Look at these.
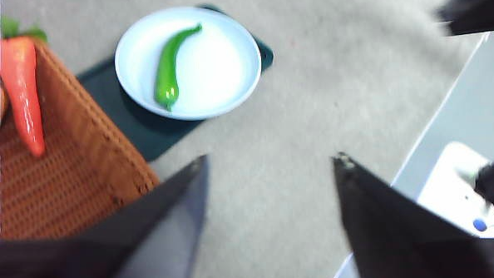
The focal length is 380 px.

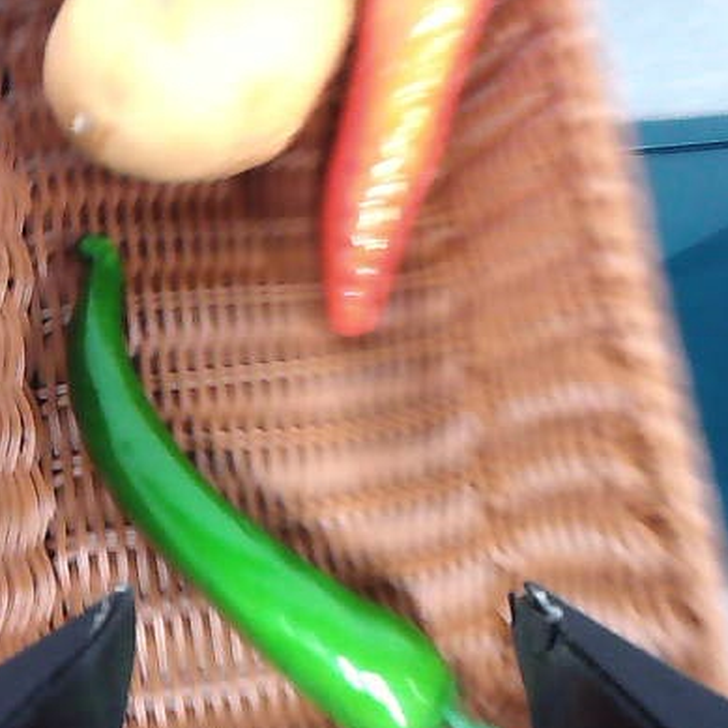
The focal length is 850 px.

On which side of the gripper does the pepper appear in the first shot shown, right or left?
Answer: Left.
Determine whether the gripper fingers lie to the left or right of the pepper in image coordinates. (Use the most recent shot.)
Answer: Right.
